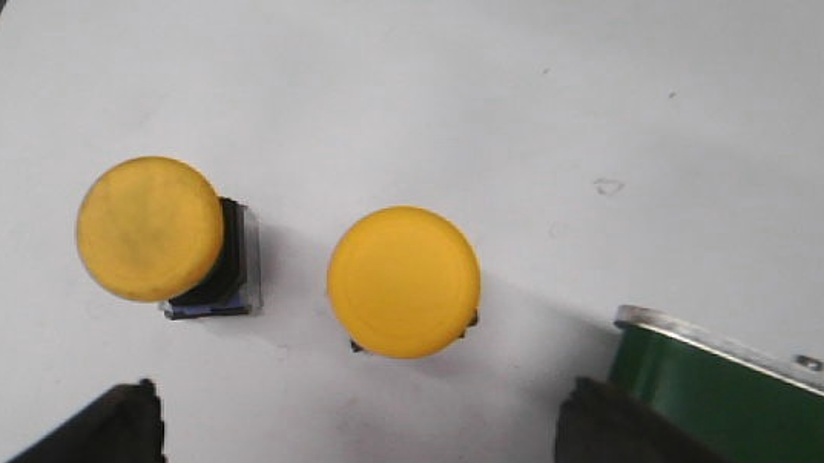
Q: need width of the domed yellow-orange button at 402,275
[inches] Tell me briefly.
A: Just about 1.5 inches.
